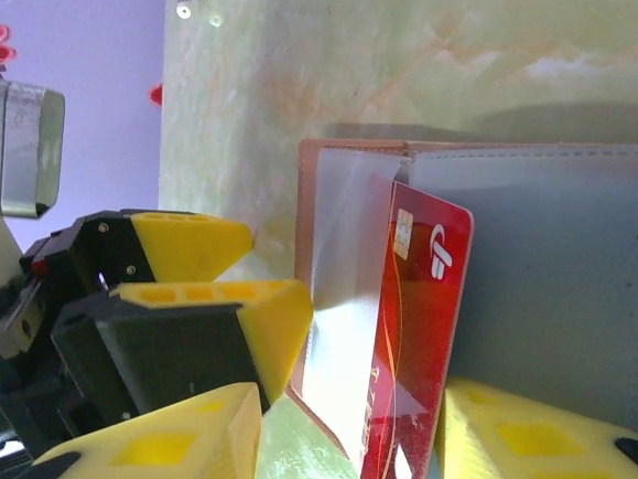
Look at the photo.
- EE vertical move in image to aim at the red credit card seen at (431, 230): up
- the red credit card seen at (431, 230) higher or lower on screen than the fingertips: higher
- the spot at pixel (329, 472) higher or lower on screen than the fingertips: lower
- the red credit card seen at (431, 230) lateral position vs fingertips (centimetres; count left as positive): -2
